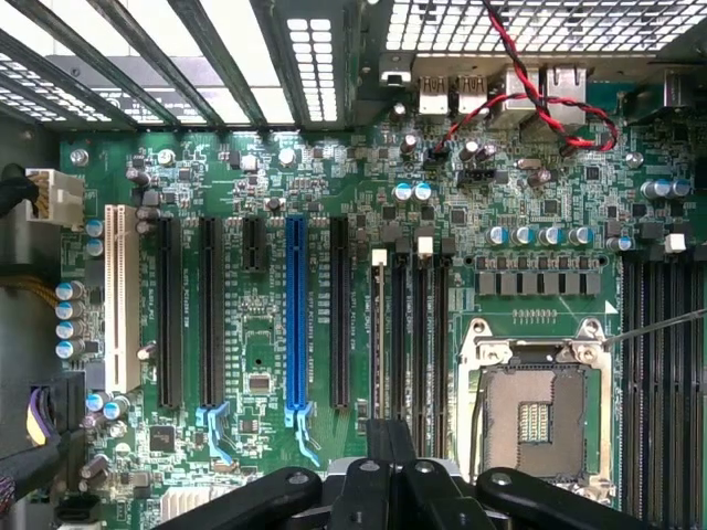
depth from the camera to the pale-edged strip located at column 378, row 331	21.0cm.
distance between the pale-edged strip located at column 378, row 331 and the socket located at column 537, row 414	8.9cm.
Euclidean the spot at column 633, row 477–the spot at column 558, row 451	4.0cm.
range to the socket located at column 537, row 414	21.3cm.
